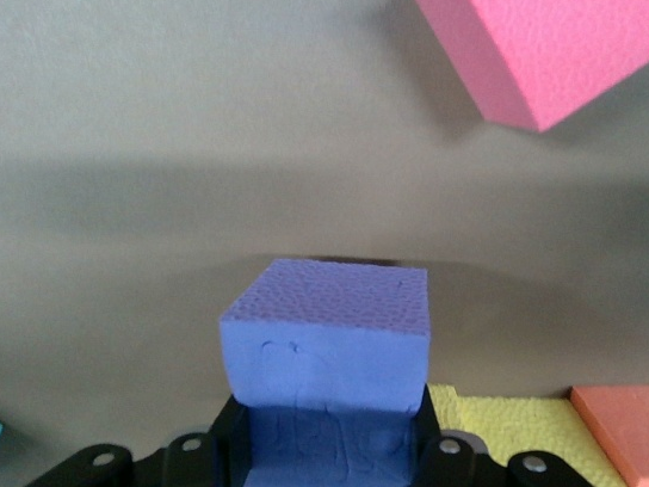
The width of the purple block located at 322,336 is 0.06 m.
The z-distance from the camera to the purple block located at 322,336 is 0.13 m.
